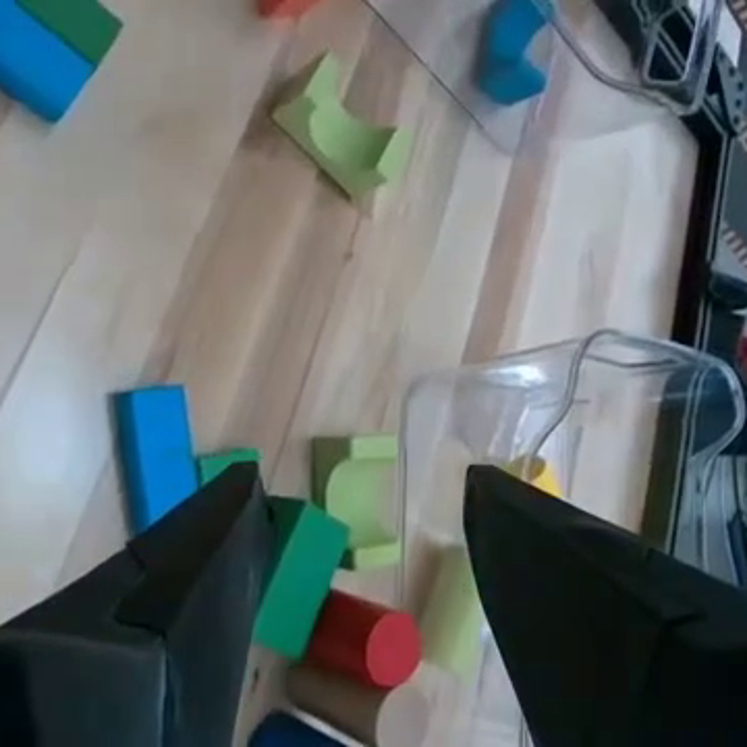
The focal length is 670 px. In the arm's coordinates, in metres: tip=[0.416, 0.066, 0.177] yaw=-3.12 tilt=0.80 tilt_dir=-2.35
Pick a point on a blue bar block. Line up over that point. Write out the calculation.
Blue bar block: at (160, 474)
Where the gripper would land: (52, 488)
Offset right in the image ~ 0.037 m
Offset up in the image ~ 0.006 m
Image right, in the arm's axes = (cos(yaw), sin(yaw)) = (cos(-3.12), sin(-3.12)) = (-1.000, -0.022)
Image up, in the arm's axes = (-sin(yaw), cos(yaw)) = (0.022, -1.000)
Move = offset right * image right + offset up * image up = 0.037 * (-1.000, -0.022) + 0.006 * (0.022, -1.000) = (-0.037, -0.007) m
New position = tip + move = (0.416, 0.066) + (-0.037, -0.007) = (0.379, 0.059) m
Length of the move = sqrt((-0.037)**2 + (-0.007)**2) = 0.038 m
Already lined up (within 0.02 m)? 0.038 >= 0.02, so no
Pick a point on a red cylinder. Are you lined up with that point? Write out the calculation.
Red cylinder: at (364, 646)
Where the gripper would land: (52, 488)
Offset right in the image ~ 0.109 m
Offset up in the image ~ -0.061 m
Image right, in the arm's axes = (cos(yaw), sin(yaw)) = (cos(-3.12), sin(-3.12)) = (-1.000, -0.022)
Image up, in the arm's axes = (-sin(yaw), cos(yaw)) = (0.022, -1.000)
Move = offset right * image right + offset up * image up = 0.109 * (-1.000, -0.022) + (-0.061) * (0.022, -1.000) = (-0.110, 0.059) m
New position = tip + move = (0.416, 0.066) + (-0.110, 0.059) = (0.306, 0.125) m
Length of the move = sqrt((-0.110)**2 + 0.059**2) = 0.125 m
Lined up (within 0.02 m)? 0.125 >= 0.02, so no
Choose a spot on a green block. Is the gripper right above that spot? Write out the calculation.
Green block: at (312, 532)
Where the gripper would land: (52, 488)
Offset right in the image ~ 0.103 m
Offset up in the image ~ -0.018 m
Image right, in the arm's axes = (cos(yaw), sin(yaw)) = (cos(-3.12), sin(-3.12)) = (-1.000, -0.022)
Image up, in the arm's axes = (-sin(yaw), cos(yaw)) = (0.022, -1.000)
Move = offset right * image right + offset up * image up = 0.103 * (-1.000, -0.022) + (-0.018) * (0.022, -1.000) = (-0.103, 0.016) m
New position = tip + move = (0.416, 0.066) + (-0.103, 0.016) = (0.313, 0.082) m
Length of the move = sqrt((-0.103)**2 + 0.016**2) = 0.104 m
Lined up (within 0.02 m)? 0.104 >= 0.02, so no
